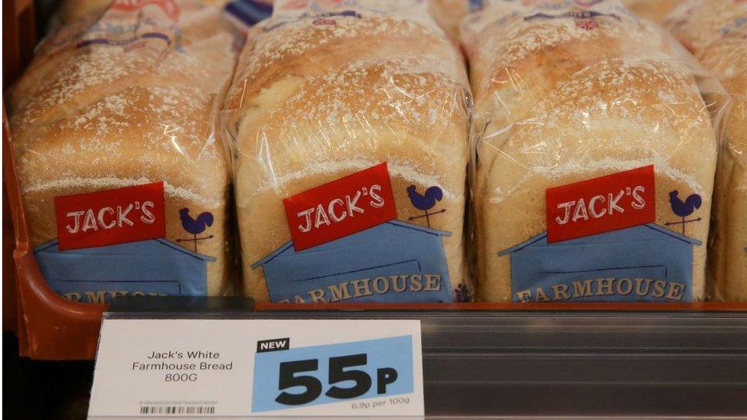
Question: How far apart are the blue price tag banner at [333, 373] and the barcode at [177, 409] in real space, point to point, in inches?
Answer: About 2.6in apart.

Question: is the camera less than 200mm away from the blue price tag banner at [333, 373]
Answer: Nope

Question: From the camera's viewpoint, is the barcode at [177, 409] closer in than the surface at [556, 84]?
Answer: Yep

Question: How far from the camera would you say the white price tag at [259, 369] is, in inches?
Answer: The white price tag at [259, 369] sits about 17.5in away.

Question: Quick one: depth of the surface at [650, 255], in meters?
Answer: The depth is 0.511m.

